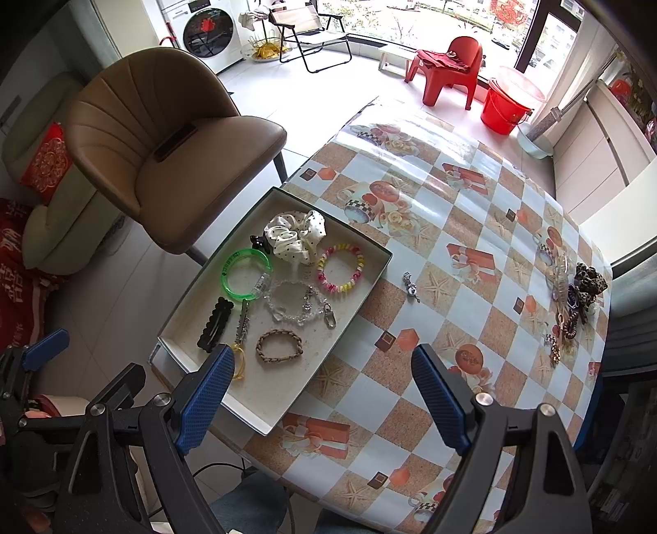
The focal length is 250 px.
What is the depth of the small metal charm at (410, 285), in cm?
37.0
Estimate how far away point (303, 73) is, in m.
1.45
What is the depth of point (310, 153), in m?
1.18
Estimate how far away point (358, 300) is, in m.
0.35
